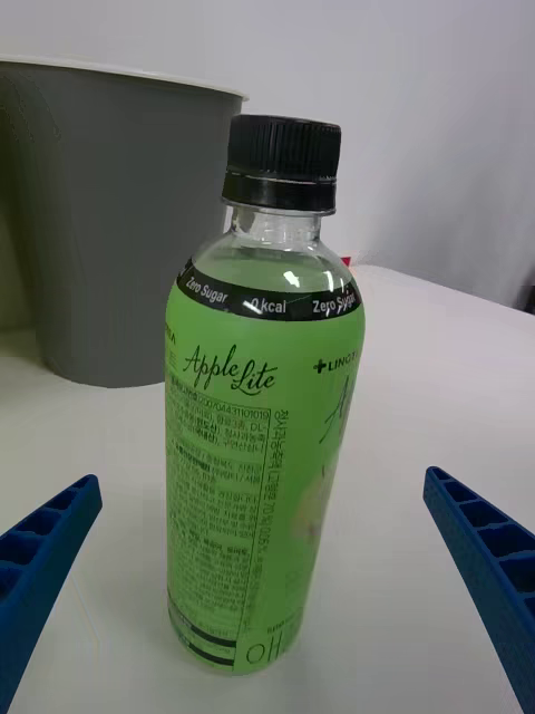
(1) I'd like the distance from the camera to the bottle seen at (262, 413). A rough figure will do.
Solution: 12 cm.
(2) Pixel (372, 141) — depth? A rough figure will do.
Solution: 70 cm.
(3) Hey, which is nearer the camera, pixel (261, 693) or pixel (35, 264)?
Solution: Pixel (261, 693).
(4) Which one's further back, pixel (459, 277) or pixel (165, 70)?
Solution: Pixel (459, 277).
